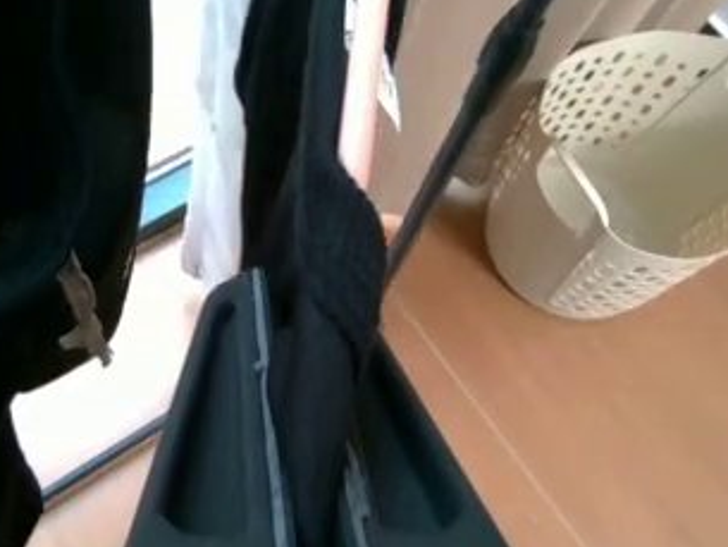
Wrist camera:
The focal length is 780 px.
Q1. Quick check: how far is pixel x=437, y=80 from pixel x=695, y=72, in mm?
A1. Just about 551 millimetres.

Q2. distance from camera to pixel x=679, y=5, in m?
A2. The camera is 1.285 metres from pixel x=679, y=5.

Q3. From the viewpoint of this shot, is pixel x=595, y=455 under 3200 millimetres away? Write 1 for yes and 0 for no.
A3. 1

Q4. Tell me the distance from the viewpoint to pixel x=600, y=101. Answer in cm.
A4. 134.8 centimetres or so.

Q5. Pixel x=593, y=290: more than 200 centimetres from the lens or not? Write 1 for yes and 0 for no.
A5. 0

